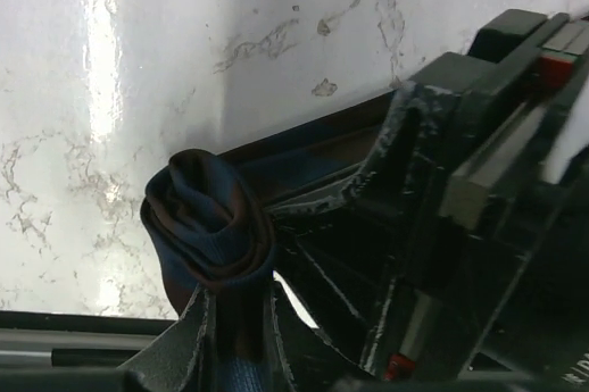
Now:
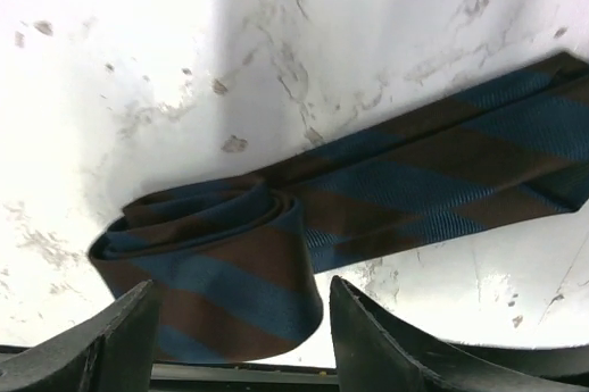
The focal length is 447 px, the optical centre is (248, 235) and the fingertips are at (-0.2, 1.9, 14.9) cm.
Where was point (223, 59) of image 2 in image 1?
[333, 0]
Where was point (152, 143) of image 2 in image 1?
[245, 80]
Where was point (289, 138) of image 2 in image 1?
[375, 85]
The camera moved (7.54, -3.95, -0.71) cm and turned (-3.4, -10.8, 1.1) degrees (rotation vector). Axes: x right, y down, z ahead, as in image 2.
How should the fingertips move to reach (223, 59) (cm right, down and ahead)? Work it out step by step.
Match in image 1: (333, 0)
Lens distortion: small
With the camera's turn undone = (333, 0) rotated by (3.4, 10.8, -1.1) degrees = (424, -52)
Disparity in x = 424 - 223 = 201 px
Pixels from centre = 424 - 248 = 176 px
Depth = (focal length · move right - pixels from centre · move ahead) / disparity = (447 · 7.54 - 176 · (-0.71)) / 201 = (3370.38 - (-124.96)) / 201 = 3495.34 / 201 = 17.4 cm
Right of the camera = (x - centre x) · depth / focal length = (223 - 248) · 17.4 / 447 = -1.0 cm
Down from the camera = (y - centre y) · depth / focal length = (59 - 235) · 17.4 / 447 = -6.9 cm
From the fingertips = (right, down, depth) - fingertips = (-1.0, -6.9, 17.4) - (-0.2, 1.9, 14.9) = (-0.8, -8.8, 2.5) cm
Is that point where the fingertips would close? no
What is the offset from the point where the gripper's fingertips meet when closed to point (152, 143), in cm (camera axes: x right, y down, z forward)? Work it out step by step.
Match in image 1: (245, 80)
Lens distortion: small
With the camera's turn undone = (245, 80) rotated by (3.4, 10.8, -1.1) degrees = (328, 46)
Disparity in x = 328 - 152 = 176 px
Pixels from centre = 328 - 248 = 80 px
Depth = (focal length · move right - pixels from centre · move ahead) / disparity = (447 · 7.54 - 80 · (-0.71)) / 176 = (3370.38 - (-56.8)) / 176 = 3427.18 / 176 = 19.5 cm
Right of the camera = (x - centre x) · depth / focal length = (152 - 248) · 19.5 / 447 = -4.2 cm
Down from the camera = (y - centre y) · depth / focal length = (143 - 235) · 19.5 / 447 = -4.0 cm
From the fingertips = (right, down, depth) - fingertips = (-4.2, -4.0, 19.5) - (-0.2, 1.9, 14.9) = (-4.0, -5.9, 4.6) cm
Is that point where the fingertips would close? no
